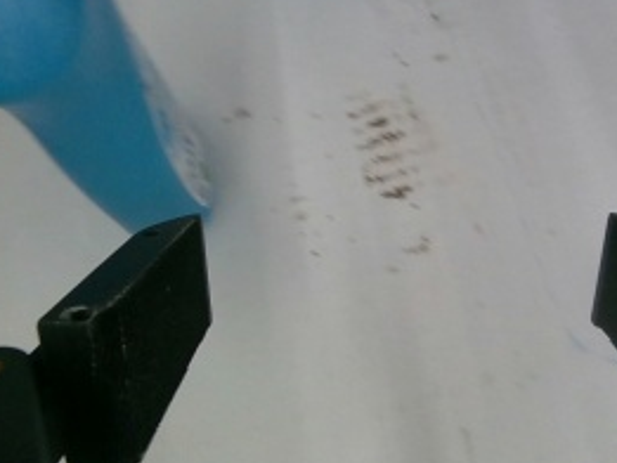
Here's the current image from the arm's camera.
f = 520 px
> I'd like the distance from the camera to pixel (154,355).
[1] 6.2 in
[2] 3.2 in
2
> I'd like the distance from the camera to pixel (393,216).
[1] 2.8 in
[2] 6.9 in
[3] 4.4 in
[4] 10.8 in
4
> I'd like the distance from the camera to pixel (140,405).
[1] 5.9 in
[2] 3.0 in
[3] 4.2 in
2
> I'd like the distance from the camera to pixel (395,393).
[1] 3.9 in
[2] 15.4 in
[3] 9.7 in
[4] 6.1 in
3
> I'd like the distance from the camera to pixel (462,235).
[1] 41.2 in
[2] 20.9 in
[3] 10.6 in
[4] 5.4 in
3
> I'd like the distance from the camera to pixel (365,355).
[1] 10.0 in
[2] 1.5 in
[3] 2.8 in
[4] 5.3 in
1
